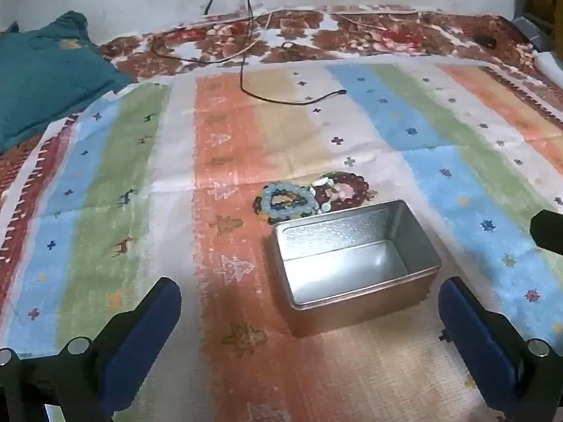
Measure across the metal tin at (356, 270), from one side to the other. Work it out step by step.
True size ~ 11.0 cm
Opposite edges: (342, 211), (368, 319)
Size in the image = sqrt((368 - 342)**2 + (319 - 211)**2) = 111 px
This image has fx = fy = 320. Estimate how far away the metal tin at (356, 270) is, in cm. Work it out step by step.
Distance from the camera = focal length * true size / size in the image = 320 * 11.0 / 111 = 31.7 cm
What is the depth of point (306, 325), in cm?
26.2
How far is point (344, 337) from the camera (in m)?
0.279
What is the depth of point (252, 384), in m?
0.238
